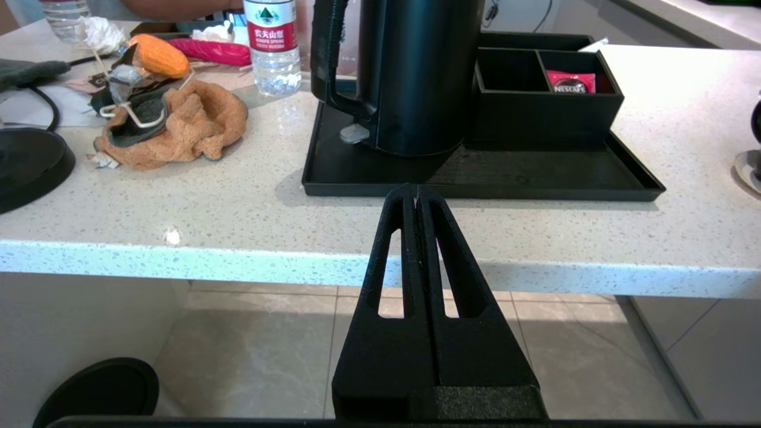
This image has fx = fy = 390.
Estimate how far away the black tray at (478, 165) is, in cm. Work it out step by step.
Real size ≈ 38.1 cm
Endpoints: (309, 148), (662, 185)
Size in the image = √((662 - 309)² + (185 - 148)²) = 355 px
Depth = focal length · real size / size in the image = 390 · 38.1 / 355 = 41.9 cm
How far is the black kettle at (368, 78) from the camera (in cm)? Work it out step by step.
Real size ≈ 17.4 cm
Endpoints: (311, 78), (472, 78)
Size in the image = 472 - 311 = 161 px
Depth = focal length · real size / size in the image = 390 · 17.4 / 161 = 42.1 cm
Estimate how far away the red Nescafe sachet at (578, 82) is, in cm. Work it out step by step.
Real size ≈ 5.8 cm
Endpoints: (550, 81), (595, 83)
Size in the image = √((595 - 550)² + (83 - 81)²) = 45 px
Depth = focal length · real size / size in the image = 390 · 5.8 / 45 = 50.3 cm
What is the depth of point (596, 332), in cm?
129.7
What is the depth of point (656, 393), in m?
1.154
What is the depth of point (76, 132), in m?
0.472
